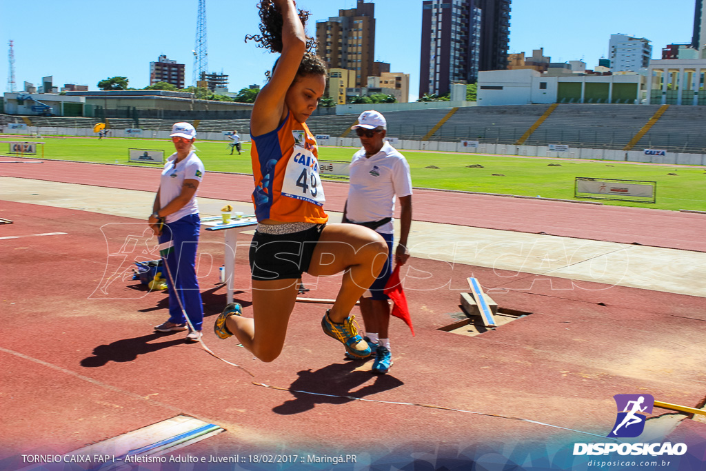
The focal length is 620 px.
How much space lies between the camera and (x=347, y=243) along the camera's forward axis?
3.40 metres

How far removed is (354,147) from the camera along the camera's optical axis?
6291 centimetres

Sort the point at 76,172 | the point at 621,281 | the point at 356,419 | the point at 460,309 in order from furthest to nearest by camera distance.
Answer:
the point at 76,172, the point at 621,281, the point at 460,309, the point at 356,419

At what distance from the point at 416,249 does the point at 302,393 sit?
6788mm

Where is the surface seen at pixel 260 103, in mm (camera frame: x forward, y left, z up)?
(3227, 478, 688)

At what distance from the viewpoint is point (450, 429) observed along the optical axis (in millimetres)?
4070

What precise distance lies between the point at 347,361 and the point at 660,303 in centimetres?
459

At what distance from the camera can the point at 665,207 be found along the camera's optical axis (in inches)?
754

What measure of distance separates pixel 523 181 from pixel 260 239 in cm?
2619

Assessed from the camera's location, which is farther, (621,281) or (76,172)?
(76,172)

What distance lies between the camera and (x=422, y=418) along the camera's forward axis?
4270 millimetres

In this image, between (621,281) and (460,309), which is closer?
(460,309)

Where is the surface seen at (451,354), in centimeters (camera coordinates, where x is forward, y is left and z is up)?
(575, -91, -110)

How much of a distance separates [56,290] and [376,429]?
212 inches

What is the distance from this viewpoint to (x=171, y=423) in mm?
4059

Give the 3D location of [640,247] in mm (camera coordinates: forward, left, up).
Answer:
(11984, -5539, -226)

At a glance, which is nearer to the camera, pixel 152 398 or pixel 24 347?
pixel 152 398

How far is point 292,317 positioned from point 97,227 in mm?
7684

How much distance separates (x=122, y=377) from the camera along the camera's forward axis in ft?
16.2

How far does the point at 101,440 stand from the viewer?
379cm

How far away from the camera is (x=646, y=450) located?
12.3 feet

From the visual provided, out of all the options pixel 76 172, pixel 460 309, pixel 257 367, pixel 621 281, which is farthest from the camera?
pixel 76 172

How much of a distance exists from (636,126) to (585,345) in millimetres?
68363
